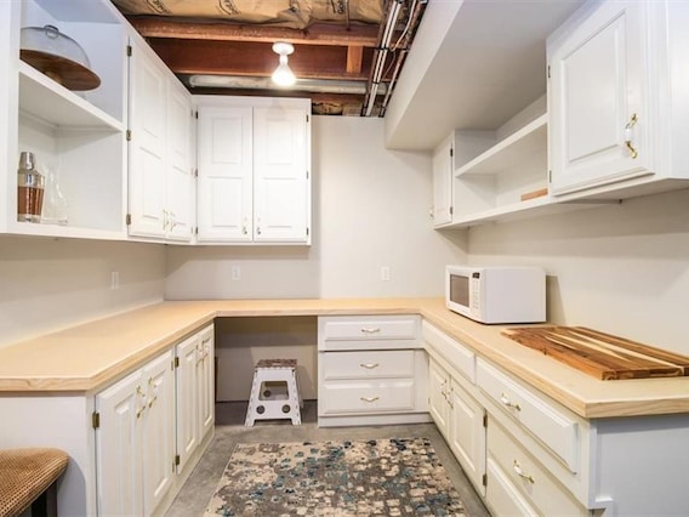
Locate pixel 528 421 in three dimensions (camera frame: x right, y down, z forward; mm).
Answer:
(617, 546, 1154)

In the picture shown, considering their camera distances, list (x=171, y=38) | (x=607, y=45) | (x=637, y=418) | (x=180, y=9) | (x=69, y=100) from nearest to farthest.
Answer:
(x=637, y=418), (x=607, y=45), (x=69, y=100), (x=180, y=9), (x=171, y=38)

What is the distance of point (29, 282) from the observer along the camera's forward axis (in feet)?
5.25

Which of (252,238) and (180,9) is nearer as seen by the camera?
(180,9)

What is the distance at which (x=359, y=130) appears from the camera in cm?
310

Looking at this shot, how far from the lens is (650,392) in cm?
93

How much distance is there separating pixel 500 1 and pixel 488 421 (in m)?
1.69

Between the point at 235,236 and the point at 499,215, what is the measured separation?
1879mm

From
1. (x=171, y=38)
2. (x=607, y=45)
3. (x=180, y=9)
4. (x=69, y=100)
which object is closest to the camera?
(x=607, y=45)

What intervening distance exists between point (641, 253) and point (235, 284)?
273 centimetres

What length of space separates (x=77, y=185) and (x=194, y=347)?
1.02 meters

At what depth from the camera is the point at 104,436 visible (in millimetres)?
1216

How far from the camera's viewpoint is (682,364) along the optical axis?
1075 mm

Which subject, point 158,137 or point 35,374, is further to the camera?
point 158,137

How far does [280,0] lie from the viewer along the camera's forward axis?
6.15 ft

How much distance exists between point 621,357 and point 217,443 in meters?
2.35

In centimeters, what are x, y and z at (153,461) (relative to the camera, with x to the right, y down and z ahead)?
(-83, 89, 158)

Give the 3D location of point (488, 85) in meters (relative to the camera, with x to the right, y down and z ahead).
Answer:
(0.78, -0.93, 1.87)

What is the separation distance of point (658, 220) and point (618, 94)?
54 centimetres

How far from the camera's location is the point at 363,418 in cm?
257

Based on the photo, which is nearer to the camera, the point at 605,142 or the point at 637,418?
the point at 637,418

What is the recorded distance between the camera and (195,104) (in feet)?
8.78

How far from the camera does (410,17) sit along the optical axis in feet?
6.01
